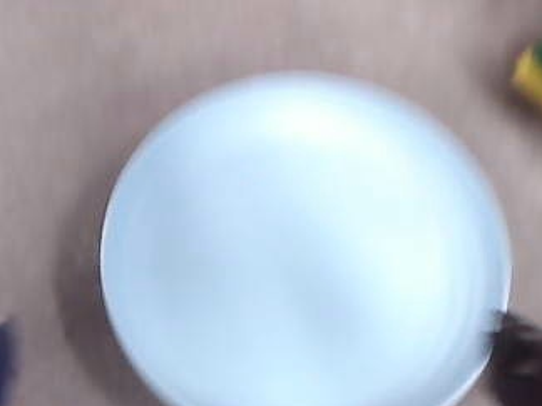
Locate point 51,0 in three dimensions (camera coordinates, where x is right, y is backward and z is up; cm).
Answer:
(-13.7, -46.8, 12.6)

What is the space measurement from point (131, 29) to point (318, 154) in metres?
0.143

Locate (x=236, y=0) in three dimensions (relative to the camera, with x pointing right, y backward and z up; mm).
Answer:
(-21, -471, 127)

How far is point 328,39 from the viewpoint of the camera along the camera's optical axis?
45.9 centimetres

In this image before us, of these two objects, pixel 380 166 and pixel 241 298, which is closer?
pixel 241 298

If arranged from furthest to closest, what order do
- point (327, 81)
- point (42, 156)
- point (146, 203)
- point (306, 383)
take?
point (327, 81) > point (42, 156) > point (146, 203) > point (306, 383)

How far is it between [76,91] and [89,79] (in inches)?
0.43

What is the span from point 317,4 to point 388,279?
186 millimetres

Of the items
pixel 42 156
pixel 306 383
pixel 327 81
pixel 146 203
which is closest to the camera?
pixel 306 383

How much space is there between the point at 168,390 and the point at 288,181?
12.9 centimetres

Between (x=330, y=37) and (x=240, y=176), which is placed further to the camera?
(x=330, y=37)

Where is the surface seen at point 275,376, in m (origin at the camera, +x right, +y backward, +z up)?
(0.002, -0.365, -0.083)

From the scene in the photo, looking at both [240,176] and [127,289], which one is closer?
[127,289]

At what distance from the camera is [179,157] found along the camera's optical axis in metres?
0.405

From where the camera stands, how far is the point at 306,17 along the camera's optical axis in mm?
467

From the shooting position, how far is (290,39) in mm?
459

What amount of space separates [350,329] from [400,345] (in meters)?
0.025

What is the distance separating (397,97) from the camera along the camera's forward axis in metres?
0.442

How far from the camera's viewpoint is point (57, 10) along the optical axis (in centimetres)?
46.4

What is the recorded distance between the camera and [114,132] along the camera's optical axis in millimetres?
427

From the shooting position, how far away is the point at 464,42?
18.14 inches

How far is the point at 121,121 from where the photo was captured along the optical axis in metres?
0.431

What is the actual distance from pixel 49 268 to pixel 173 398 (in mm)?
102
